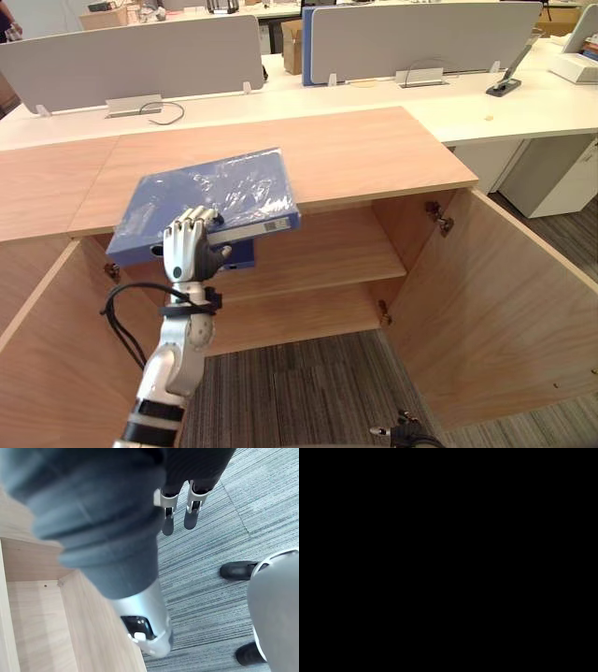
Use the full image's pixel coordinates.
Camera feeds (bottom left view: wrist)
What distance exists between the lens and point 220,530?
0.54 m

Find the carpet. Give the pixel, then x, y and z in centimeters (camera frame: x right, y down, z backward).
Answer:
[223, 508], at (30.0, -21.4, -53.6)

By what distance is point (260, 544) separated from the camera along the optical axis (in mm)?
485

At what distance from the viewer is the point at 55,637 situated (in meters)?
0.68

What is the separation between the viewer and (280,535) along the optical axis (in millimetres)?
462

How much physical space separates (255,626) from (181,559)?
48.3 cm

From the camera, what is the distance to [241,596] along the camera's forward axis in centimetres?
50.1

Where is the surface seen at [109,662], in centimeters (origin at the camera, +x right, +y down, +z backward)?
(-16.0, 44.2, -64.6)

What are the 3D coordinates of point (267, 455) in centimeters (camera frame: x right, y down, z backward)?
(43.2, -38.7, -48.6)

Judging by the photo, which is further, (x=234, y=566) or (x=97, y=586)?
(x=234, y=566)

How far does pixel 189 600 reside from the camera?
57.3 cm

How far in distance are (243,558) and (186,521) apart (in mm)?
446

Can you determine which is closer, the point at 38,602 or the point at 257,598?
the point at 257,598

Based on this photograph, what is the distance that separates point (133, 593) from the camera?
65mm

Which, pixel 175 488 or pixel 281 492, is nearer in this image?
pixel 175 488

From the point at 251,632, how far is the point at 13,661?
0.67 metres

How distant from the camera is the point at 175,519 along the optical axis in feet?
2.00

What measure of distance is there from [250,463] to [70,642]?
1109mm
